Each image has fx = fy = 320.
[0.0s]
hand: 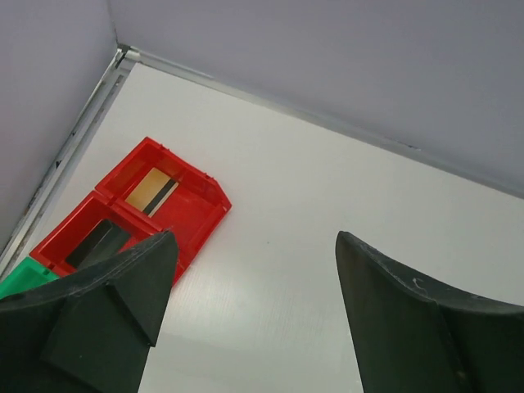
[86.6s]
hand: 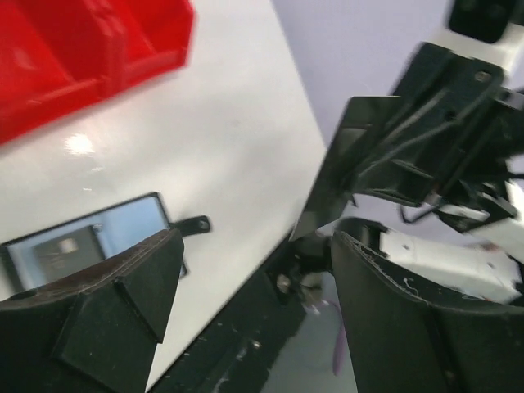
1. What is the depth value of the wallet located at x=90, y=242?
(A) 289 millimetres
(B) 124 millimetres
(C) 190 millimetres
A
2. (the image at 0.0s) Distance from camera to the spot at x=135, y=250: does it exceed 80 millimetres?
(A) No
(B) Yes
B
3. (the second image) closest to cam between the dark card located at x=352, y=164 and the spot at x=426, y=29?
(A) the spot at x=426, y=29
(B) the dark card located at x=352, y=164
B
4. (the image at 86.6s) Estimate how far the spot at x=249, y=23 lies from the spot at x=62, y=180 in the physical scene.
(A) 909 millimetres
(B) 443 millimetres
B
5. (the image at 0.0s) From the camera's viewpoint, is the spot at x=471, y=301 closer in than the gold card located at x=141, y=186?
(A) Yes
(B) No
A
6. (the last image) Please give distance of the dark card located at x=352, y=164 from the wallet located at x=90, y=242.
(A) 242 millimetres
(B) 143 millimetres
A
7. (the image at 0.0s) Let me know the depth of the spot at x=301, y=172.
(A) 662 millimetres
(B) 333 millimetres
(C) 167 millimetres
A
